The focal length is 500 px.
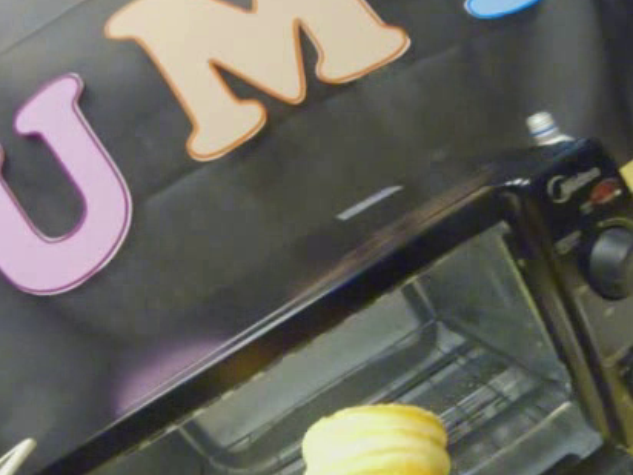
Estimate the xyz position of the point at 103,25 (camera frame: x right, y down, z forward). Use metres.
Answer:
(-0.321, -0.368, 0.634)

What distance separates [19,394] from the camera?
0.68 m

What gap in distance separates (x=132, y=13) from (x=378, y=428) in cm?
72.5

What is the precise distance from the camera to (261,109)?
0.66 m

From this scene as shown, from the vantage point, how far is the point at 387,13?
671 mm

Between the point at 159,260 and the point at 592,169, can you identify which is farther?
the point at 159,260

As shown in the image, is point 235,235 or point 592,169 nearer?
point 592,169

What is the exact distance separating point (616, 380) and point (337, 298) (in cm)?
13.9

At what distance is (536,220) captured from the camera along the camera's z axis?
0.590 ft

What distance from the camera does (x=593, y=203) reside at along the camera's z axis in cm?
18.5

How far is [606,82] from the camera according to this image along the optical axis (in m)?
0.73

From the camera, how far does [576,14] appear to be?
2.332 feet

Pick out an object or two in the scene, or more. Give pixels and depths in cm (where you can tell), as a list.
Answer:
- wire rack (458, 374)
- black toaster oven (473, 205): 18.1 cm

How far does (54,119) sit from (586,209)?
2.295 feet

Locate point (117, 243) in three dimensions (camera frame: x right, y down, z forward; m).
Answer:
(-0.280, 0.001, 0.671)

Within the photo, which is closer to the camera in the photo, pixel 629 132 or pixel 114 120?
pixel 114 120

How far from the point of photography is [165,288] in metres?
0.68

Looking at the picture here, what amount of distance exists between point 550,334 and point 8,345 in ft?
2.55
